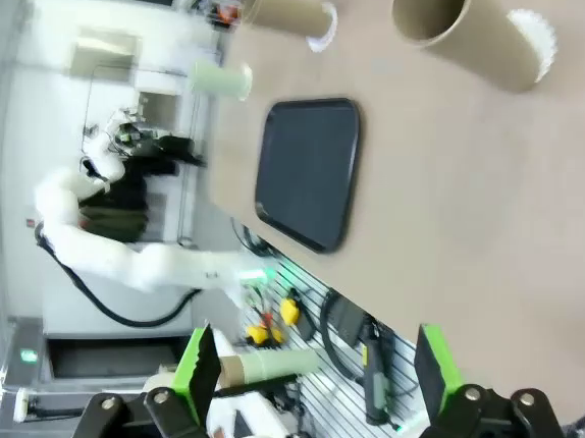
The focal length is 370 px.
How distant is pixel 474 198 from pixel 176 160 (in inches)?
156.09

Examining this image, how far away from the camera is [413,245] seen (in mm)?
462

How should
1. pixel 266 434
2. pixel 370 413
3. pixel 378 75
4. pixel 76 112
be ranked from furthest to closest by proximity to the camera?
pixel 76 112, pixel 266 434, pixel 370 413, pixel 378 75

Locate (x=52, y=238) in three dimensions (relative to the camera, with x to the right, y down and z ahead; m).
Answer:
(-0.688, 0.051, 0.904)

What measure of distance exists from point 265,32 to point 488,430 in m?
0.987

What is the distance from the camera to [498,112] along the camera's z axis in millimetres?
353

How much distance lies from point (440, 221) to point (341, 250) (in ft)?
0.659

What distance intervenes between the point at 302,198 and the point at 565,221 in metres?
0.480

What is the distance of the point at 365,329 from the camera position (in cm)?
72.4

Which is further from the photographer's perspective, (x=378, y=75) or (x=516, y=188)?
(x=378, y=75)

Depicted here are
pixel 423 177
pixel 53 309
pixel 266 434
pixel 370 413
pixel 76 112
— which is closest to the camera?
pixel 423 177

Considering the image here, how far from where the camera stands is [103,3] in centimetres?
330.5

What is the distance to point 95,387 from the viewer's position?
3.747 m

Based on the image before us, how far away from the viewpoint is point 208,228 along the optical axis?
156.92 inches

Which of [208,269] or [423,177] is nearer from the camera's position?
[423,177]

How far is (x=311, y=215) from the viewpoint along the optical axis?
0.669 meters

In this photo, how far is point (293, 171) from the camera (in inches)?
28.78

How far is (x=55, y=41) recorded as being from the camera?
10.420 ft

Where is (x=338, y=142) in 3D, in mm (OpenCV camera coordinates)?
(76, -127, 599)

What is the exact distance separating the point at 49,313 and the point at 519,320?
4940mm

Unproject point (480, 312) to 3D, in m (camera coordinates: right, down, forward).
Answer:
(0.209, 0.103, 0.366)

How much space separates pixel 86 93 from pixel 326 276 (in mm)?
4042

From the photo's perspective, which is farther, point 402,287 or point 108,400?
point 402,287
